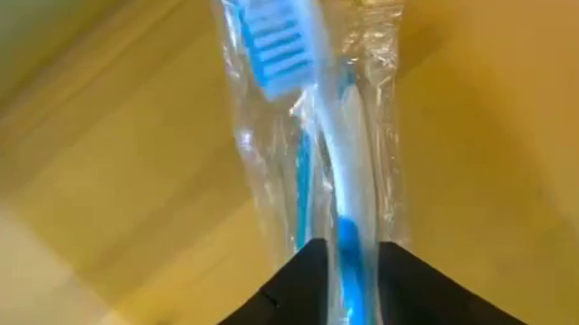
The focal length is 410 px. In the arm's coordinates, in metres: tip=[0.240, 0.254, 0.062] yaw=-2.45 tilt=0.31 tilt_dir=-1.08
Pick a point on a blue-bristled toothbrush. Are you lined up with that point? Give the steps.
Blue-bristled toothbrush: pixel (284, 34)
Where the gripper would land: (346, 256)
Offset right in the image ≈ -0.019 m
Offset up in the image ≈ 0.068 m
Image right, in the arm's axes = (cos(yaw), sin(yaw)) = (cos(-2.45), sin(-2.45)) = (-0.770, -0.638)
Image up, in the arm's axes = (-sin(yaw), cos(yaw)) = (0.638, -0.770)
Move = offset right · image right + offset up · image up = -0.019 · (-0.770, -0.638) + 0.068 · (0.638, -0.770) = (0.058, -0.040) m
Target = tip + move = (0.240, 0.254) + (0.058, -0.040) = (0.298, 0.214) m
Distance to move = √(0.058² + (-0.040)²) = 0.070 m
Lined up (within 0.02 m)? 0.070 ≥ 0.02, so no
